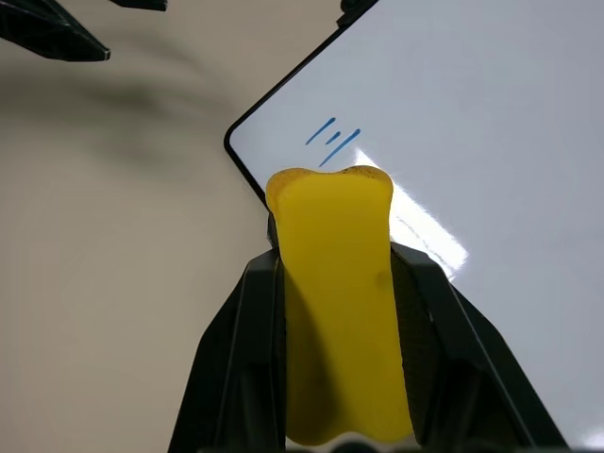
### From pixel x=193, y=369, how far is the eraser at pixel x=337, y=302, in cm?
3.7

### Could you figure out which of pixel x=61, y=54 and the eraser at pixel x=337, y=302 is farther away?
pixel x=61, y=54

### pixel x=336, y=173 further from lens than pixel x=255, y=323
yes

### depth from camera for pixel x=193, y=369
[cm]
6.3

